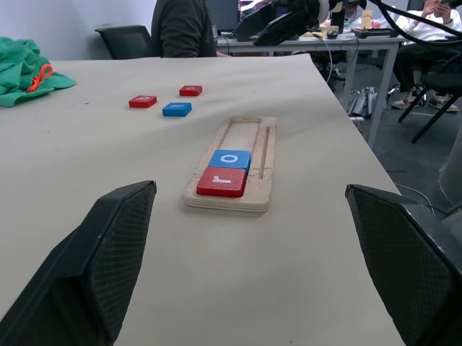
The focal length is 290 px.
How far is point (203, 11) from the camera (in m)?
0.924
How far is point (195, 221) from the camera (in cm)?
17.5
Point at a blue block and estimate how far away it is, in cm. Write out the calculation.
Pixel: (174, 109)
Edges: (162, 109), (191, 109)
Apparent size = 191 - 162 = 29 px
Real size: about 3.6 cm
Depth = focal length * real size / apparent size = 290 * 3.6 / 29 = 36.0 cm
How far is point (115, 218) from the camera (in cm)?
6.8
